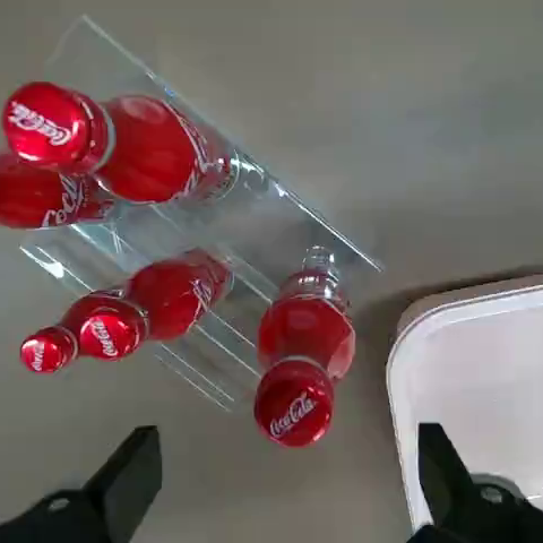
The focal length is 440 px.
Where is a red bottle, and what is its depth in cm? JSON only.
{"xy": [138, 144], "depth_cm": 18.0}
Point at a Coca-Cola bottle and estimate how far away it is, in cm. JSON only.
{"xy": [169, 294], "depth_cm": 26.8}
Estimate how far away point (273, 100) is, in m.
0.446
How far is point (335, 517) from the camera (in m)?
0.533
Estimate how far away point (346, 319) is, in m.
0.220
